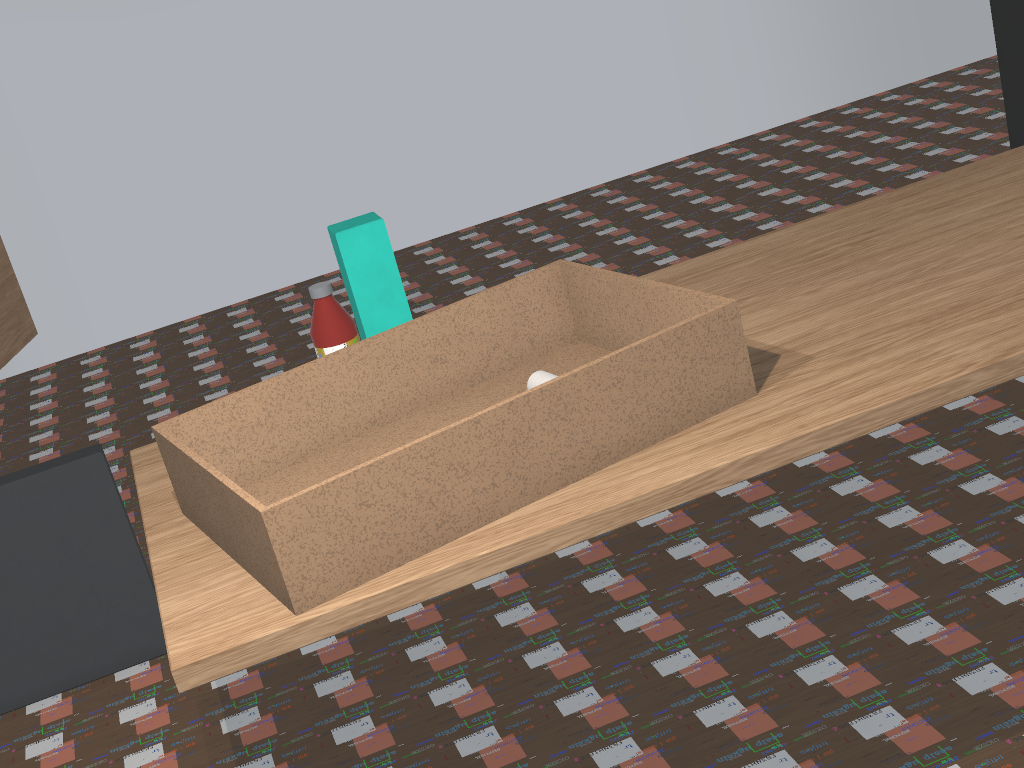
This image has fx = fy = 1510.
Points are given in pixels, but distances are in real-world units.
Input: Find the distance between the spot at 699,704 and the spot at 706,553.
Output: 1.9 feet
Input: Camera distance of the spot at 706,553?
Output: 10.6 feet
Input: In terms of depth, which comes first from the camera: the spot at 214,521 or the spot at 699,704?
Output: The spot at 214,521
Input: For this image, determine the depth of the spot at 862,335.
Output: 6.1 feet
